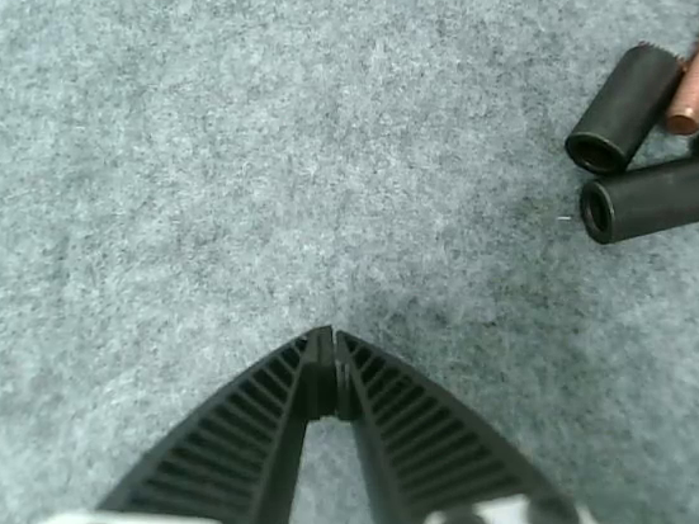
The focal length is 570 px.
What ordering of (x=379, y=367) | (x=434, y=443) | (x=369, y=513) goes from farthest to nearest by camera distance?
1. (x=369, y=513)
2. (x=379, y=367)
3. (x=434, y=443)

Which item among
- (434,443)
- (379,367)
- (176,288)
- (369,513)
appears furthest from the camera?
(176,288)

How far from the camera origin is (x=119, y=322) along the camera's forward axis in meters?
0.16

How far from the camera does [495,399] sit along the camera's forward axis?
15.0 cm

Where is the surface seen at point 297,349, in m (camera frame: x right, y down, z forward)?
(-0.011, 0.018, 0.119)

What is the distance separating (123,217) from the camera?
172 millimetres

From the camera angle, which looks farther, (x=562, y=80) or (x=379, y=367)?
(x=562, y=80)

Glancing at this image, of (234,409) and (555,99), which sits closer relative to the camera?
(234,409)

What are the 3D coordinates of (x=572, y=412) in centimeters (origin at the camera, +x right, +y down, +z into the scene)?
(5.8, 3.9, 14.8)

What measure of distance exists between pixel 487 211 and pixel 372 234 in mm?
34

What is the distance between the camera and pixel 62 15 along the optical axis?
0.19m

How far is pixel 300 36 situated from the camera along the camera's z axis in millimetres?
183

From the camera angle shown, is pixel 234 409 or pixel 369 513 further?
pixel 369 513

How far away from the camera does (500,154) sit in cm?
16.7

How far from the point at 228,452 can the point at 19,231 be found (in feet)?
0.40

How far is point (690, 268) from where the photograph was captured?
0.508ft

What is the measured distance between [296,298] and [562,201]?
0.266 feet

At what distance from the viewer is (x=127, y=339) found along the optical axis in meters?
0.16

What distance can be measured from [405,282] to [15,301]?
0.365 feet

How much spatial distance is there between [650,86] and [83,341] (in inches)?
6.71

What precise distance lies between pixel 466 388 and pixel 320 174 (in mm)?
74

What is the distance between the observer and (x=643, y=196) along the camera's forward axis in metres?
0.14

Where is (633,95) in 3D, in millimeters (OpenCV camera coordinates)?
(76, -45, 151)
